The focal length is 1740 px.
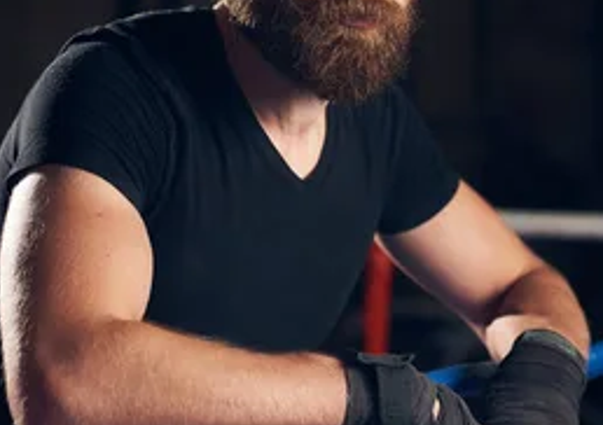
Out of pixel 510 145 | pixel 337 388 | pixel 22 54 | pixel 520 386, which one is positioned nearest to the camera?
pixel 337 388

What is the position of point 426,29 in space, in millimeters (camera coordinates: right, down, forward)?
(624, -916, 8654)

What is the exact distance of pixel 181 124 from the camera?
1573mm

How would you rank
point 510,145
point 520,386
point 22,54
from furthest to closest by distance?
point 510,145 > point 22,54 > point 520,386

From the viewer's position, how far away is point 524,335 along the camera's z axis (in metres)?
1.63

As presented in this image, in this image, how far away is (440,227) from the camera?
1.93 meters

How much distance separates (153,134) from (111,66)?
7cm

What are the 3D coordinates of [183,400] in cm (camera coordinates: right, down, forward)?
(-8, 13, 125)

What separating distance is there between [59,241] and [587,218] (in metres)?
1.27

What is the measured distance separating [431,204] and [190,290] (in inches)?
15.9

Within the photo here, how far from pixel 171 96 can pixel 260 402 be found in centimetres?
41

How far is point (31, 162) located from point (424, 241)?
0.62 metres

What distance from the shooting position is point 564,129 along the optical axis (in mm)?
9053

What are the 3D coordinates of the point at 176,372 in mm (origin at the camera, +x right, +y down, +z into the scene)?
(-89, 115, 1261)

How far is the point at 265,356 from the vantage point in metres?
1.29

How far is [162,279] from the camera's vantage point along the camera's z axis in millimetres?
1588

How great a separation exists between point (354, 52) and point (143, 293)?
0.33 m

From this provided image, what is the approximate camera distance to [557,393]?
153cm

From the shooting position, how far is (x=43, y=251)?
1360 millimetres

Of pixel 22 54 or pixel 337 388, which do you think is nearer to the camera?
pixel 337 388

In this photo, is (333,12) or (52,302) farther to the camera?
(333,12)

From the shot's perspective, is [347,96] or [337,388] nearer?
[337,388]

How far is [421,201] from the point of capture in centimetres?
190
